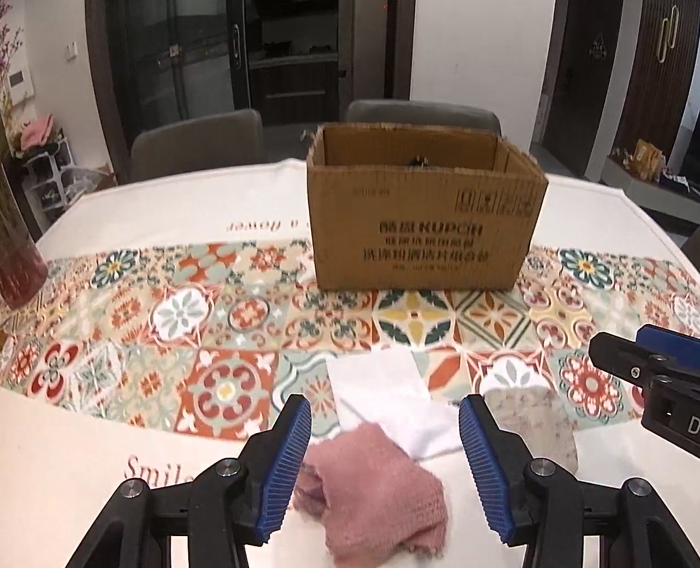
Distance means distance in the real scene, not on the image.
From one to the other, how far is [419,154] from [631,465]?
0.43 m

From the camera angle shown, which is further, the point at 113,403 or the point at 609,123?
the point at 609,123

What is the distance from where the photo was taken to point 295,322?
1.186 ft

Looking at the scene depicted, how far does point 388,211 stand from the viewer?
0.32m

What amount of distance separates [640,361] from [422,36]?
1463mm

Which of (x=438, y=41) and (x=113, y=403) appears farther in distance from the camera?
(x=438, y=41)

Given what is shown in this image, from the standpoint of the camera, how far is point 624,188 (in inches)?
70.96

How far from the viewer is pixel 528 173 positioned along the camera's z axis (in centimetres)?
32.5

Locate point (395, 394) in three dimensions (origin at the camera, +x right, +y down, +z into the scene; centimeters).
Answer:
(3.8, 9.4, 28.3)

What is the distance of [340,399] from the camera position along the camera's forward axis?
0.28 metres

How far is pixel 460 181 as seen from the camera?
28.9cm

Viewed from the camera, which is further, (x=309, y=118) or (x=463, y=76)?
(x=309, y=118)

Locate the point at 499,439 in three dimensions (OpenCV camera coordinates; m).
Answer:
(0.043, 0.045, 0.085)

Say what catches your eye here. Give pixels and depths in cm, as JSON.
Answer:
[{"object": "pink knitted cloth", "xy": [381, 500], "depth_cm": 19.6}, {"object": "patterned tile runner", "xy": [193, 326], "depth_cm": 36.2}, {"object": "open cardboard box", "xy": [423, 214], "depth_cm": 31.6}, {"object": "white folded cloth", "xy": [389, 399], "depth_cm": 28.0}]

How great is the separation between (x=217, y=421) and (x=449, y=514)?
8.33 inches

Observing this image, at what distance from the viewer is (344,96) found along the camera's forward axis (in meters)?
1.56

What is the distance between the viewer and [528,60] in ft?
3.62

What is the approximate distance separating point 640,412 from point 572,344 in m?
0.12
